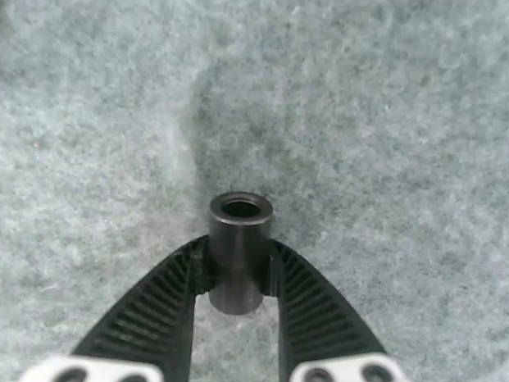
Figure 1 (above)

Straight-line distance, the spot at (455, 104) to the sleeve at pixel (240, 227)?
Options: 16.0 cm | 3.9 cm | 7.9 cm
7.9 cm
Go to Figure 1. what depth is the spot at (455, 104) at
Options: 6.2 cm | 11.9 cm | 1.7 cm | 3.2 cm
11.9 cm
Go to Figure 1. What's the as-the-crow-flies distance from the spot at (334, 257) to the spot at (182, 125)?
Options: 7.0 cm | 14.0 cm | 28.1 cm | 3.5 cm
7.0 cm
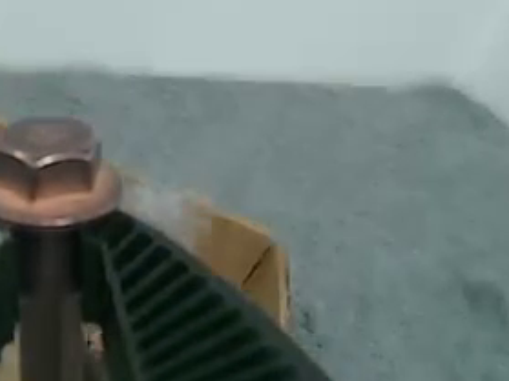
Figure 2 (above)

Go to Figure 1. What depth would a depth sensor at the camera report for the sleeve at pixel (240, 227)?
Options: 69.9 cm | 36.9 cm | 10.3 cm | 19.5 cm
10.3 cm
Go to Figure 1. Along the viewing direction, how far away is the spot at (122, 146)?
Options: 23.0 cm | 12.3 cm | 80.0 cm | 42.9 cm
12.3 cm
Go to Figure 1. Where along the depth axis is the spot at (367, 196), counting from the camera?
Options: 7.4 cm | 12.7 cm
12.7 cm
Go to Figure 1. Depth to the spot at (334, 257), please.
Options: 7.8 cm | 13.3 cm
13.3 cm
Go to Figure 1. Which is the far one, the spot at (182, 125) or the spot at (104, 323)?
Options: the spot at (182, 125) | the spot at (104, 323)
the spot at (182, 125)
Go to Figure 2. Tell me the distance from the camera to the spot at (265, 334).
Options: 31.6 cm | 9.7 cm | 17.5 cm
9.7 cm
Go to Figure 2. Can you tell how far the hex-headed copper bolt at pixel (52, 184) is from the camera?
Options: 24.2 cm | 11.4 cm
11.4 cm
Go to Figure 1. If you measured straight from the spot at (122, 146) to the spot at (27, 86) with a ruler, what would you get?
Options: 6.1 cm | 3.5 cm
3.5 cm
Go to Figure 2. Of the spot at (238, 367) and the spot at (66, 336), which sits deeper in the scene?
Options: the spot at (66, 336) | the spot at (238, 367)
the spot at (66, 336)
